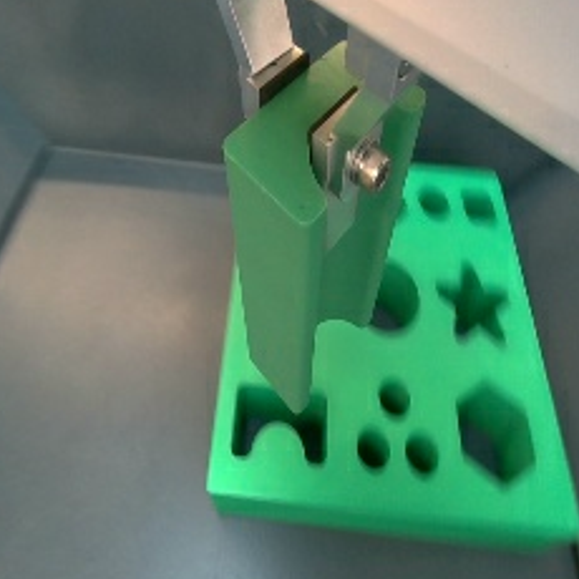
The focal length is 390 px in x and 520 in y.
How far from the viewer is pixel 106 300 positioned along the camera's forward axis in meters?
0.354

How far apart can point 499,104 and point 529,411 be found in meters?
0.255

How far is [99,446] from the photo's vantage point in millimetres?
299

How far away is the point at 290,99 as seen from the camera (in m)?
0.127

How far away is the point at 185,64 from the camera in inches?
14.38

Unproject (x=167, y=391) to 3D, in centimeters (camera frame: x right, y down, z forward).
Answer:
(-10.0, 6.3, 32.0)

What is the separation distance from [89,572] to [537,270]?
411 millimetres

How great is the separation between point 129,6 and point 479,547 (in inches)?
16.80

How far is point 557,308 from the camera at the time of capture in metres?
0.340

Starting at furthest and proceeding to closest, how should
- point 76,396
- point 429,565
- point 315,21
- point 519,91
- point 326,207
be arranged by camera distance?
point 315,21 > point 76,396 > point 429,565 > point 326,207 > point 519,91

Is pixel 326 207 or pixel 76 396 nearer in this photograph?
pixel 326 207

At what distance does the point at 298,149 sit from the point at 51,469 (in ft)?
0.932

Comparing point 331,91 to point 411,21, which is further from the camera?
point 331,91

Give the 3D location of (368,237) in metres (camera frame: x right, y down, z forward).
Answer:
(0.033, -0.016, 0.163)

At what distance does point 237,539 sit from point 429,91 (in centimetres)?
32.6

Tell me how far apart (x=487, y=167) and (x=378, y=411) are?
24.7 cm

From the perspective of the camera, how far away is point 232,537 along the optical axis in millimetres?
276

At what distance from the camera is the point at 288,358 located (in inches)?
6.21

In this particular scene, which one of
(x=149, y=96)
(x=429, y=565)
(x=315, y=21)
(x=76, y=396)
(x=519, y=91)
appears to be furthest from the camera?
(x=149, y=96)

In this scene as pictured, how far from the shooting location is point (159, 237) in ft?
1.271

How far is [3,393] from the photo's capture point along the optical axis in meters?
0.313

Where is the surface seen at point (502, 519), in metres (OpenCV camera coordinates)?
(0.130, 0.106, 0.242)

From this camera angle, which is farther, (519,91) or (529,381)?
(529,381)
